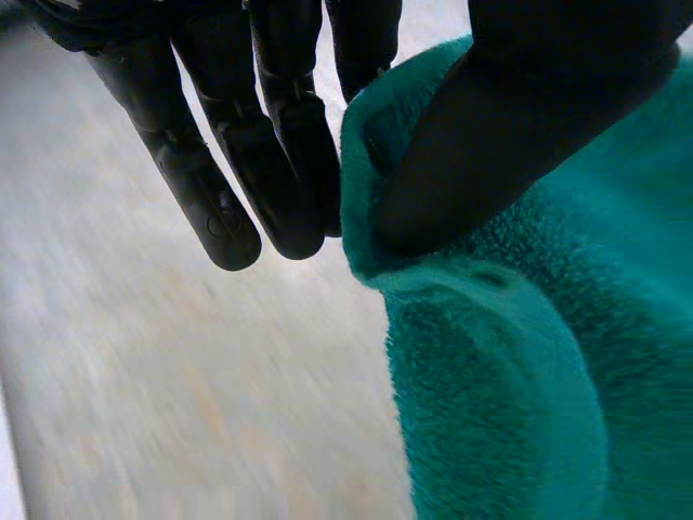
(1) How far does the camera sit from the spot at (340,263)? Round it. Reply in plain English.
Solution: Looks like 60 cm.
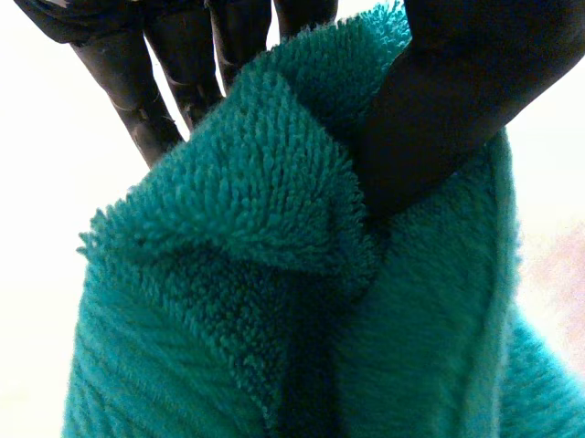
(2) How far does the camera sit from the spot at (52,284)? Round it. Reply in plain English.
Solution: Looks like 51 cm.
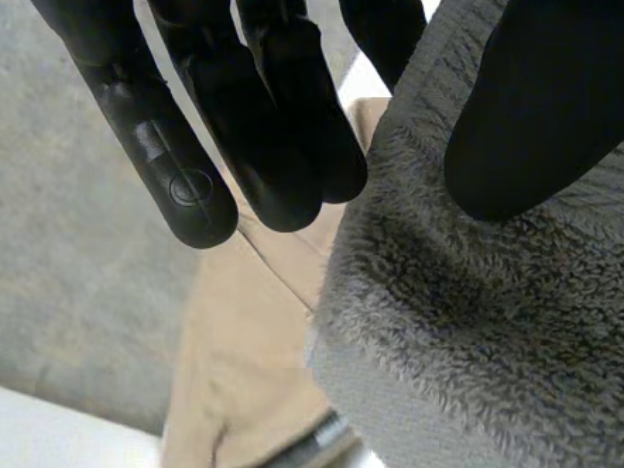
(3) How far does the camera sit from the spot at (250,467)? Round it. Reply in plain English.
Solution: Looks like 25 cm.
